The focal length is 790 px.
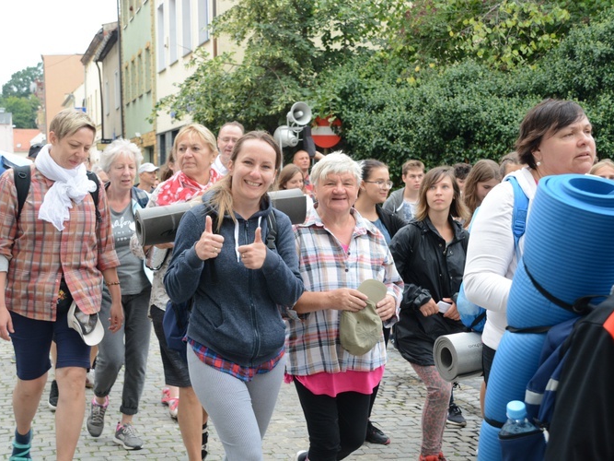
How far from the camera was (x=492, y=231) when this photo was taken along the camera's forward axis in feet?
10.1

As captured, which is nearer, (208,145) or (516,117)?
(208,145)

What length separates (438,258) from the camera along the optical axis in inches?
208

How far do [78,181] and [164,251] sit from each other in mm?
624

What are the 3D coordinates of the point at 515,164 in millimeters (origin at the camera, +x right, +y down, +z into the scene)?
(1640, -517, 6241)

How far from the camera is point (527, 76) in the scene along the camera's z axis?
492 inches

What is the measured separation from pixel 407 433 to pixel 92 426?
88.4 inches

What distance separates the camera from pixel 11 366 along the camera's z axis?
7922 millimetres

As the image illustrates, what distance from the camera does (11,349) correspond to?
8785 millimetres

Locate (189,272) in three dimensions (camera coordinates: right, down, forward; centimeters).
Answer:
(-49, 17, 330)

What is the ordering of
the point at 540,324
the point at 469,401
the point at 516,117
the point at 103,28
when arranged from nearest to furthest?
the point at 540,324 < the point at 469,401 < the point at 516,117 < the point at 103,28

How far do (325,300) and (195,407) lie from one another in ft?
3.94

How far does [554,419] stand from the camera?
2.07 m

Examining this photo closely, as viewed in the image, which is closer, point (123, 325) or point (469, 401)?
point (123, 325)

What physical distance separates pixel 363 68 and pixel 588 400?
1415 cm

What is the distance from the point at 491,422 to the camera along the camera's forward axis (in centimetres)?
263

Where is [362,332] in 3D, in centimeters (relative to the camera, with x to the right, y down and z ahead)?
(27, 49, 385)

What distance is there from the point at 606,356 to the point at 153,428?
4.38m

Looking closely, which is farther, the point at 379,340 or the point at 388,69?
the point at 388,69

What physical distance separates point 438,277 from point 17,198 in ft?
8.80

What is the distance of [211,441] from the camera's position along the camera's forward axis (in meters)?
5.52

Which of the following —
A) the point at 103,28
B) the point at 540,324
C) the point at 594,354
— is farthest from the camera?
the point at 103,28

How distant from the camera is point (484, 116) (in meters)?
11.8
